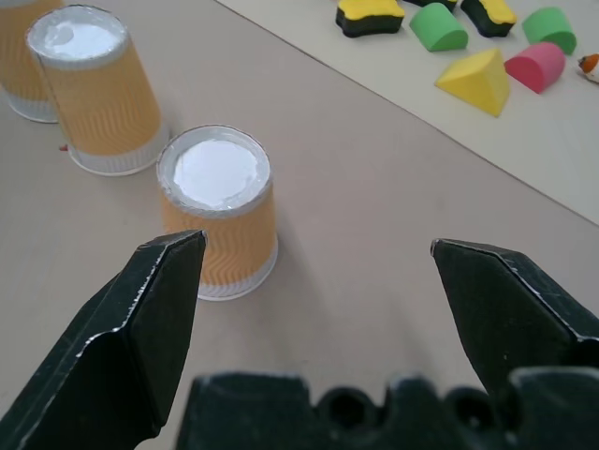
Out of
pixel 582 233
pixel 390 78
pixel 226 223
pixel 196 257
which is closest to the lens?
pixel 196 257

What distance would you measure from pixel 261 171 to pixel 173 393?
0.118 m

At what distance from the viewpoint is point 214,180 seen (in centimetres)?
17.0

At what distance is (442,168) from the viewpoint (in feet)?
0.997

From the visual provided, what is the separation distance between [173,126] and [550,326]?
0.924ft

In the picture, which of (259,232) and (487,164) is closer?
(259,232)

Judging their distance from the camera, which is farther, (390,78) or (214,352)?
(390,78)

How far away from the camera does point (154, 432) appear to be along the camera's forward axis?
0.068 meters

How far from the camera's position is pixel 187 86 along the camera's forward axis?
314mm

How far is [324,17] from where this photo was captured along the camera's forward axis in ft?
1.301

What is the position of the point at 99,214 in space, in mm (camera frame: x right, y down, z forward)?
(-128, -6, 241)

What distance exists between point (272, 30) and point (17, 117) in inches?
9.44

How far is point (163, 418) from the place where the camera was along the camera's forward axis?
0.067 m

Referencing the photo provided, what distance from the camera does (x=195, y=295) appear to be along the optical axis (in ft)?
0.303

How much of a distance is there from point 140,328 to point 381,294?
0.196 meters

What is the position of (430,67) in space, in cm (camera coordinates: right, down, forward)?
(13.9, -15.8, 37.5)

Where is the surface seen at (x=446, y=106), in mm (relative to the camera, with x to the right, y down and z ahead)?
(143, -109, 345)

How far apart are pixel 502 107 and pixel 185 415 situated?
15.29 inches

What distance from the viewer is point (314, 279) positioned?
0.237 metres

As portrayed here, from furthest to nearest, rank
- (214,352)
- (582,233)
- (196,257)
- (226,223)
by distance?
1. (582,233)
2. (214,352)
3. (226,223)
4. (196,257)

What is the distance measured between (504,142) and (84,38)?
33.1 centimetres

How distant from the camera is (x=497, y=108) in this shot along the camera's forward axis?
1.120ft

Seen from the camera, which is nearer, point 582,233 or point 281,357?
point 281,357
